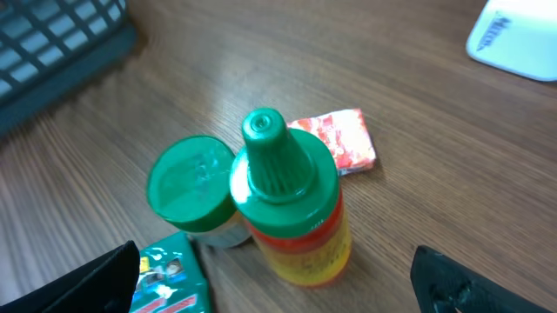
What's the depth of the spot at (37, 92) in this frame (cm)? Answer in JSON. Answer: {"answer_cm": 37.1}
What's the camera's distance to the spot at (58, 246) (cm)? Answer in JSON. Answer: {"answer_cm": 28.0}
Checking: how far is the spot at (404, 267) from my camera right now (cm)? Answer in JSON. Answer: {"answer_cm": 21.4}
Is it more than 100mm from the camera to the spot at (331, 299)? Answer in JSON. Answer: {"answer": true}
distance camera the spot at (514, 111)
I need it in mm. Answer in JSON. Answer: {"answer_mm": 260}
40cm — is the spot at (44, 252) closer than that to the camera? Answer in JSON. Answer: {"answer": true}
